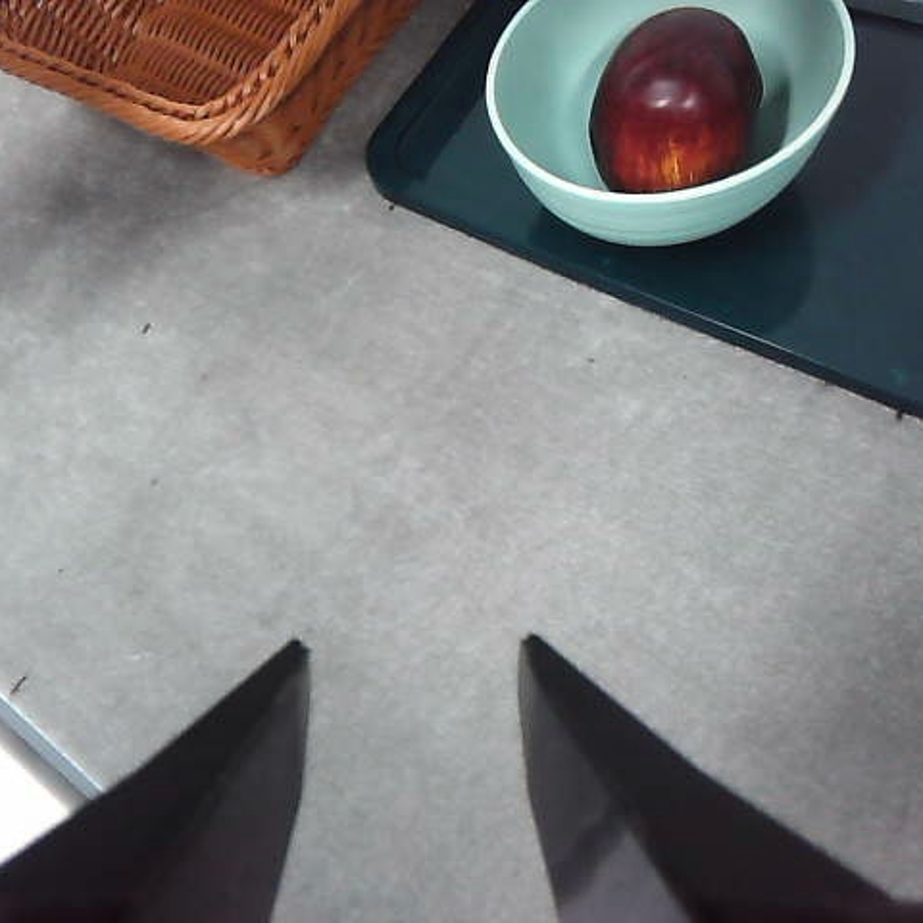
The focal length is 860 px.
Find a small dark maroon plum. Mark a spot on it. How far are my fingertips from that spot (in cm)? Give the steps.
Where the fingertips would meet: pixel (416, 666), depth ~ 12.3 cm
Small dark maroon plum: pixel (677, 97), depth ~ 28.8 cm
Forward = object depth - fingertip depth = 28.8 - 12.3 = 16.5 cm
Right of the fingertips ~ 8.8 cm
Down from the fingertips ~ -14.9 cm
Total distance = sqrt(forward**2 + right**2 + down**2) = sqrt(16.5**2 + 8.8**2 + (-14.9)**2) = 23.9 cm
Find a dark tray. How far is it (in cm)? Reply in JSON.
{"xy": [866, 279], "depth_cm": 30.4}
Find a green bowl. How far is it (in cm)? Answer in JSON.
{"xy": [554, 49], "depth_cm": 33.7}
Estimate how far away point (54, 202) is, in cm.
43.8
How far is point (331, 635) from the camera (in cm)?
30.7
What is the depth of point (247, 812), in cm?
9.0
